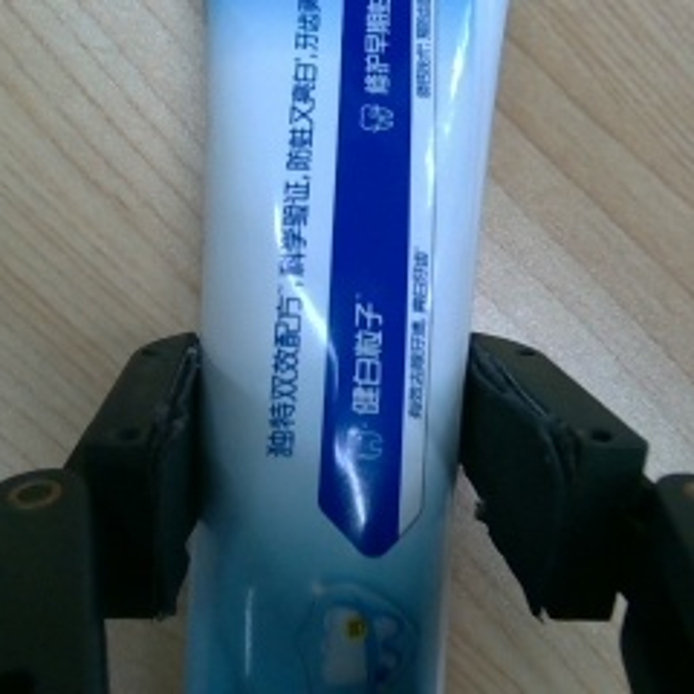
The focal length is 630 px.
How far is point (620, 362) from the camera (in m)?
0.12
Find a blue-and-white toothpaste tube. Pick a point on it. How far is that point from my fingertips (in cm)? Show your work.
Where the fingertips would meet: pixel (326, 383), depth: about 11.2 cm
Blue-and-white toothpaste tube: pixel (351, 79), depth: about 8.1 cm
Ahead = object depth - fingertip depth = 8.1 - 11.2 = -3.1 cm
Right of the fingertips: about 0.1 cm
Down from the fingertips: about -4.1 cm
Distance = sqrt(ahead^2 + right^2 + down^2) = sqrt((-3.1)^2 + 0.1^2 + (-4.1)^2) = 5.1 cm
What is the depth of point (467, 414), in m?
0.09
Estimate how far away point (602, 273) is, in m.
0.12
